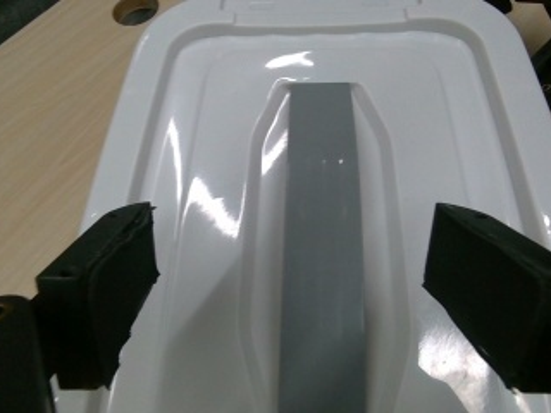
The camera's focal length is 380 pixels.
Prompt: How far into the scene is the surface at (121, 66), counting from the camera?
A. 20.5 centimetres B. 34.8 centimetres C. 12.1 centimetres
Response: B.

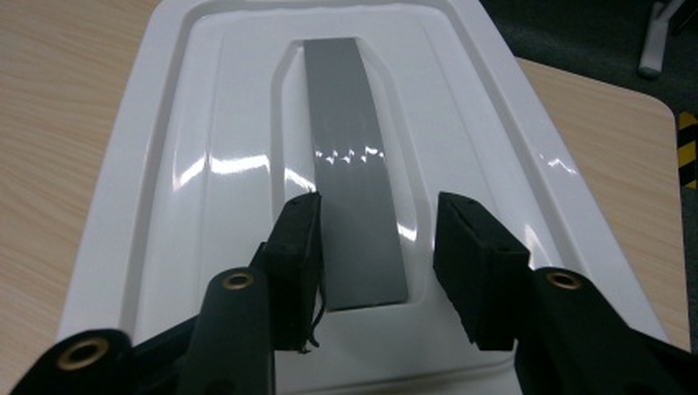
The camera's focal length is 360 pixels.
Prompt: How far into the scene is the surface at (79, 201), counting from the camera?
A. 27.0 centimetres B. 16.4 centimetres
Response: A.

